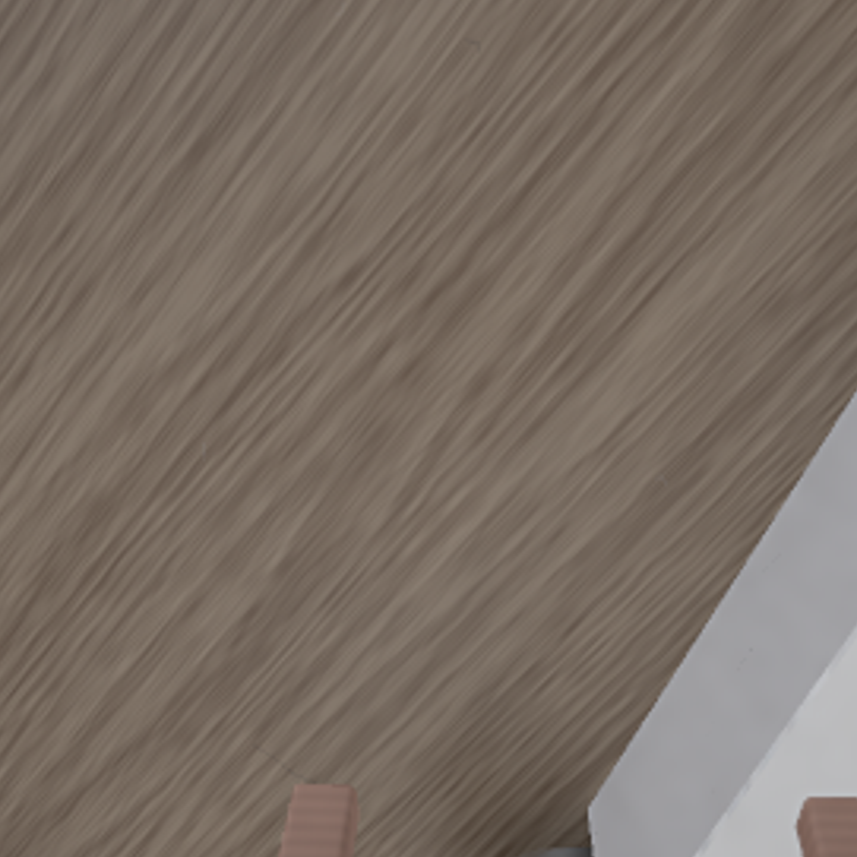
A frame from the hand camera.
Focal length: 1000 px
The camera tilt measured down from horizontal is 74 degrees.
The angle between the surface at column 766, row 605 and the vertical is 0 degrees.
